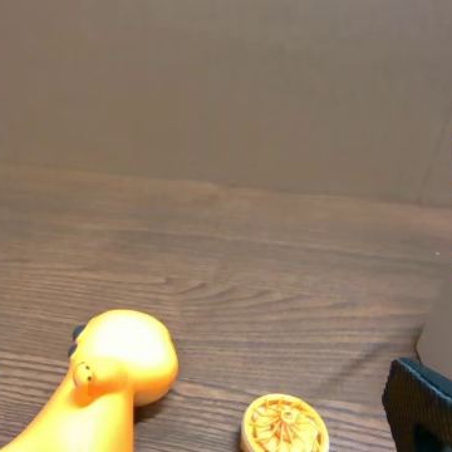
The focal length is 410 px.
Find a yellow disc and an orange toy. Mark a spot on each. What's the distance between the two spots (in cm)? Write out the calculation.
Yellow disc: pixel (281, 422), depth ≈ 25.0 cm
Orange toy: pixel (122, 365), depth ≈ 23.4 cm
Gap in the image plane ≈ 10.4 cm
Depth gap = 25.0 - 23.4 = 1.6 cm
Total distance = sqrt(gap in the image plane^2 + depth gap^2) = sqrt(10.4^2 + 1.6^2) = 10.5 cm
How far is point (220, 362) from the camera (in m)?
0.319
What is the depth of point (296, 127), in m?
0.560
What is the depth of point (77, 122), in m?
0.608
